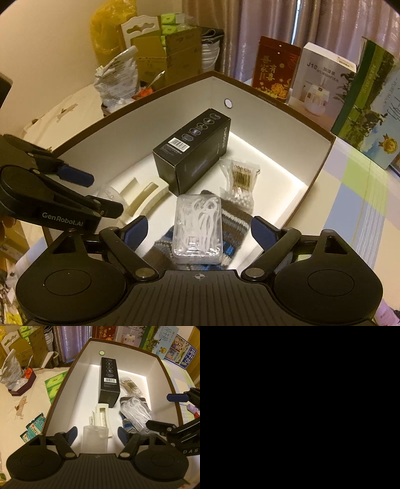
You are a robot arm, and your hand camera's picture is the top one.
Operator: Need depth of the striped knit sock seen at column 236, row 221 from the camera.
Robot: 240 millimeters
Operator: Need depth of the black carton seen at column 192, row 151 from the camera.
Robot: 237 millimeters
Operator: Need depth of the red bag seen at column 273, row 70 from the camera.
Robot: 395 millimeters
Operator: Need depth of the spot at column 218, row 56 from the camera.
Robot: 1332 millimeters
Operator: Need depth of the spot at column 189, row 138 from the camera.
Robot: 247 millimeters
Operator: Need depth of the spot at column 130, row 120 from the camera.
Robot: 256 millimeters
